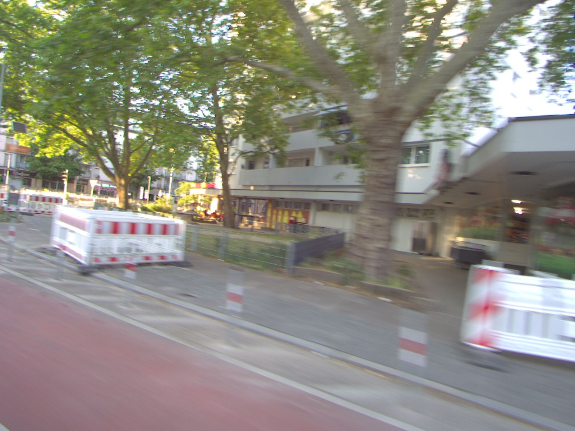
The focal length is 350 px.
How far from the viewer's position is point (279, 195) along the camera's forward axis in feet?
90.6

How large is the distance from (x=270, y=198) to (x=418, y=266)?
19.3m

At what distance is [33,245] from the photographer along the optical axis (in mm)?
9079

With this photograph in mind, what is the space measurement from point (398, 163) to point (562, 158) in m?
2.74

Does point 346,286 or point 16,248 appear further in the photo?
point 16,248

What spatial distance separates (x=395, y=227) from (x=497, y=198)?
23.9ft

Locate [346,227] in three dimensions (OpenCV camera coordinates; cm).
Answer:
(405, 81, 2472)

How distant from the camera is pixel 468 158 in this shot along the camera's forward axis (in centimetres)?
930

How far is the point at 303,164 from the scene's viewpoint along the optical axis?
30.6 metres

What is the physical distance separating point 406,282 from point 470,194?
223 inches

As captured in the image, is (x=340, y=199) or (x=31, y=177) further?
(x=31, y=177)

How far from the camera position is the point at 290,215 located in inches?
1150

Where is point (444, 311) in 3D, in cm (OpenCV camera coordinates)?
(308, 182, 709)

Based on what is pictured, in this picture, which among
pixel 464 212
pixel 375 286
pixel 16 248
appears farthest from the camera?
pixel 464 212

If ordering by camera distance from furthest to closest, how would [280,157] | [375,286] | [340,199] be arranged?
[280,157] > [340,199] > [375,286]

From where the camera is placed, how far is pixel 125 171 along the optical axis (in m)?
27.9

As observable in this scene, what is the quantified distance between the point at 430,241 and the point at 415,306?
13.9 meters

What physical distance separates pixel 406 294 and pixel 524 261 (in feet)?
25.2

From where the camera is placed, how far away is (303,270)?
8.54m

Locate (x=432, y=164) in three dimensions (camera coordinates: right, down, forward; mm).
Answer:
(8152, -2745, 20574)

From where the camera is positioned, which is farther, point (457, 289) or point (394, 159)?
point (457, 289)

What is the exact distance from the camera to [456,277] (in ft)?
35.6

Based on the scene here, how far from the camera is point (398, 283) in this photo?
7.58 metres
